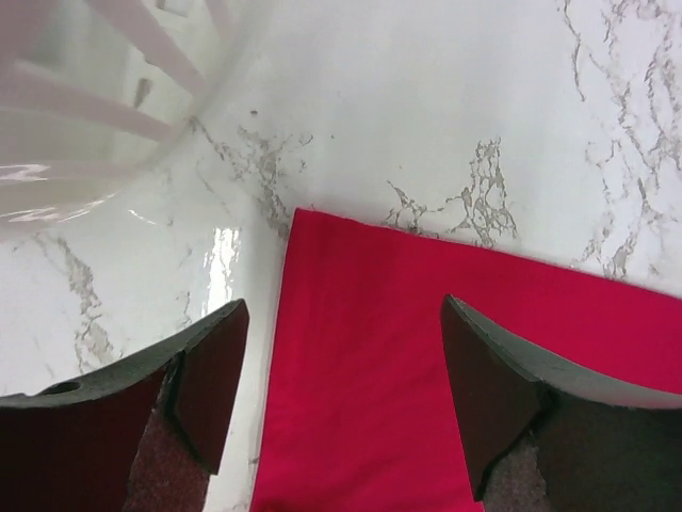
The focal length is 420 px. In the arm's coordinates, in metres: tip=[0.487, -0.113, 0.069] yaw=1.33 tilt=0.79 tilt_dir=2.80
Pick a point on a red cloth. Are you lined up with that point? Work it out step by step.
Red cloth: pixel (360, 436)
Going straight down, the gripper lands at: (332, 287)
Error right in the image ≈ 0.013 m
Error up in the image ≈ -0.077 m
Image right, in the arm's axes = (cos(yaw), sin(yaw)) = (cos(1.33), sin(1.33)) = (0.238, 0.971)
Image up, in the arm's axes = (-sin(yaw), cos(yaw)) = (-0.971, 0.238)
Move = error right · image right + error up · image up = 0.013 · (0.238, 0.971) + (-0.077) · (-0.971, 0.238) = (0.078, -0.006) m
New position = tip + move = (0.487, -0.113) + (0.078, -0.006) = (0.565, -0.119) m
Distance to move = √(0.078² + (-0.006)²) = 0.078 m
Lined up (within 0.02 m)? 0.078 ≥ 0.02, so no
